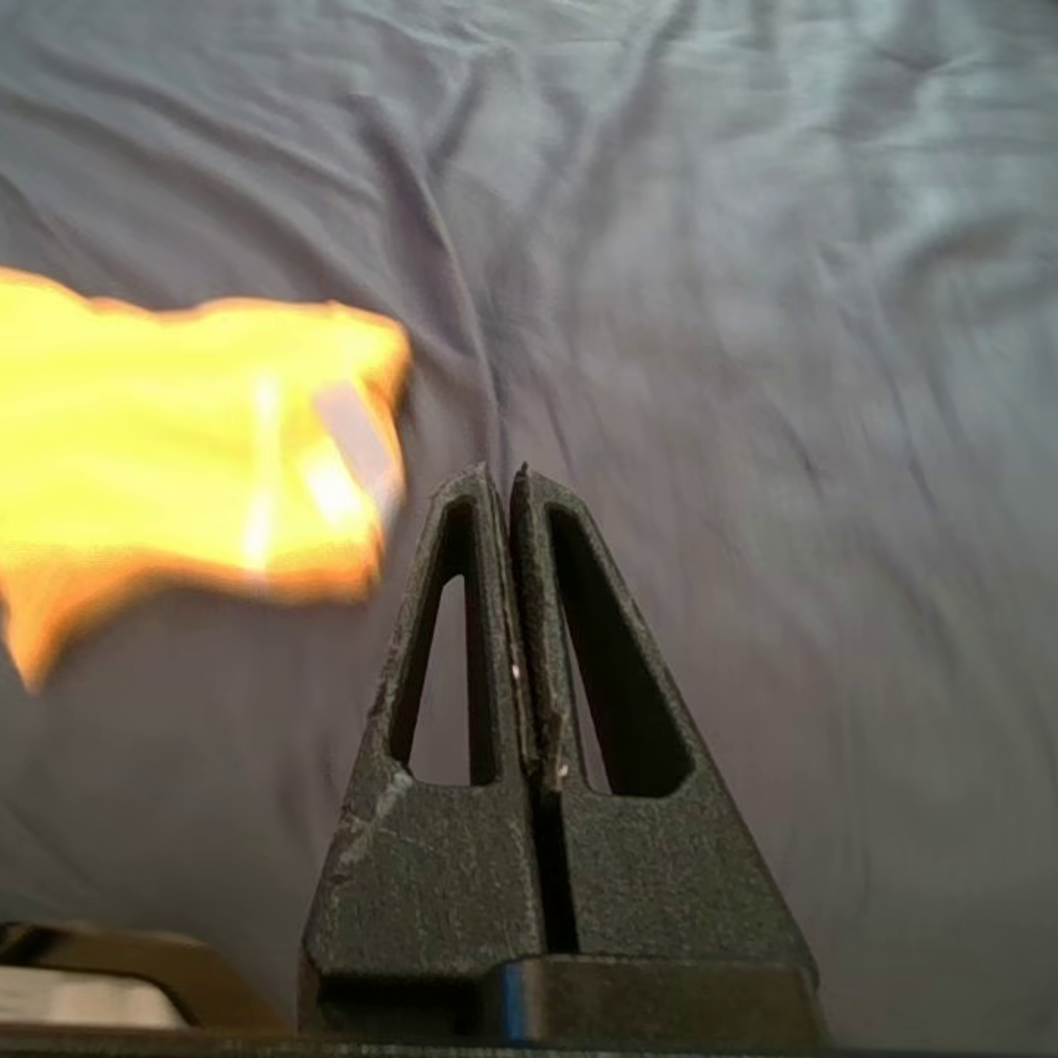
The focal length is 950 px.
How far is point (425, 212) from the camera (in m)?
0.612
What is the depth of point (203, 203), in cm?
62.8
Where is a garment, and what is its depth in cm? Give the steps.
Position in the image: (62, 441)
Opposite edges: (47, 677), (90, 298)
Span in pixels = sqrt((90 - 47)^2 + (677 - 298)^2) = 381 px
True span ≈ 19.9 cm
Distance = focal length * true span / span in pixels = 950 * 19.9 / 381 = 49.6 cm
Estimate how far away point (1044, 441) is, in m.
0.471
